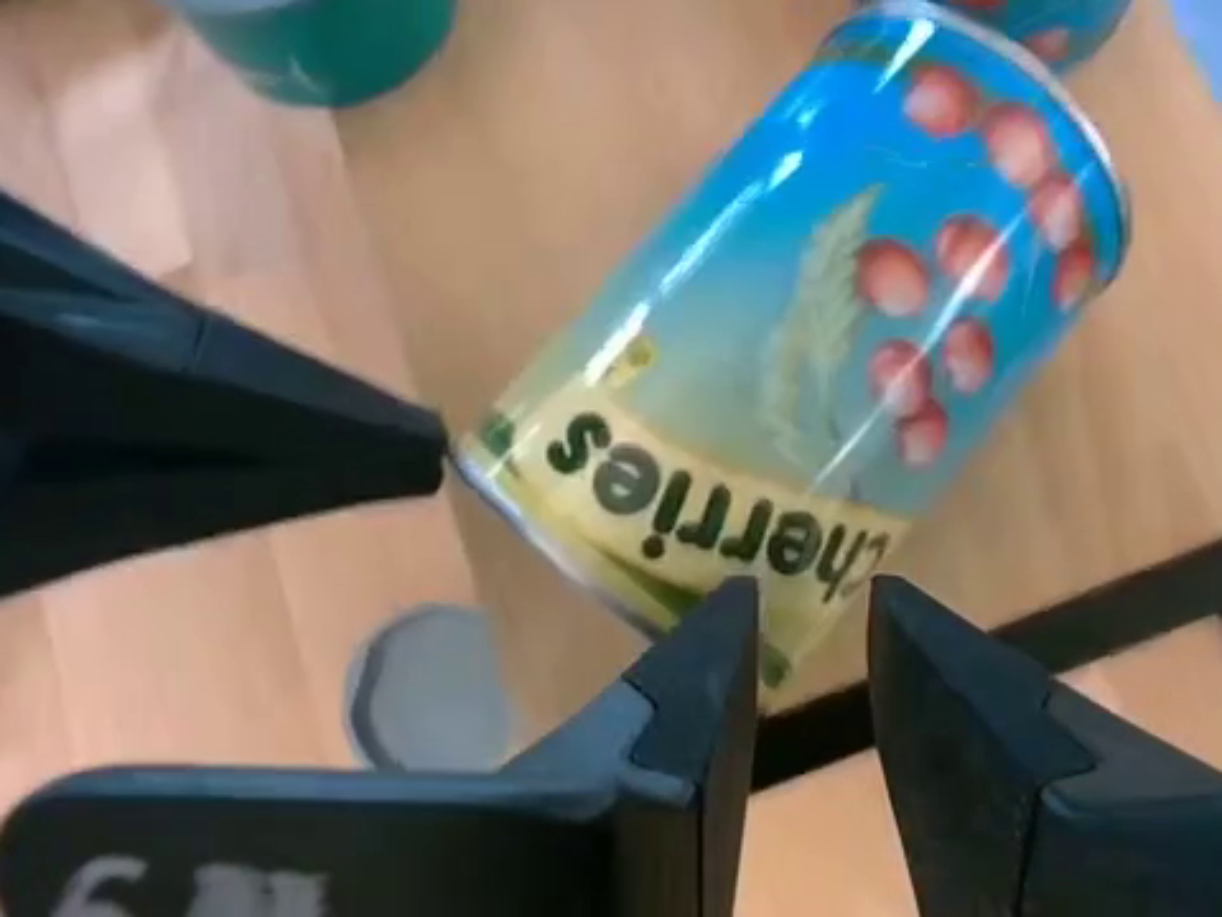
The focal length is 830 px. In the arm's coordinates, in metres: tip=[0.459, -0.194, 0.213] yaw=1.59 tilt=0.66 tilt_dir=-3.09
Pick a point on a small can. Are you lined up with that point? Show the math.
Small can: at (742, 421)
Spot straight below the gripper: (802, 621)
Error right in the image ~ -0.008 m
Error up in the image ~ 0.025 m
Image right, in the arm's axes = (cos(yaw), sin(yaw)) = (cos(1.59), sin(1.59)) = (-0.019, 1.000)
Image up, in the arm's axes = (-sin(yaw), cos(yaw)) = (-1.000, -0.019)
Move = error right * image right + error up * image up = -0.008 * (-0.019, 1.000) + 0.025 * (-1.000, -0.019) = (-0.025, -0.008) m
Target = tip + move = (0.459, -0.194) + (-0.025, -0.008) = (0.434, -0.202) m
Distance to move = sqrt((-0.025)**2 + (-0.008)**2) = 0.026 m
Lined up (within 0.02 m)? 0.026 >= 0.02, so no
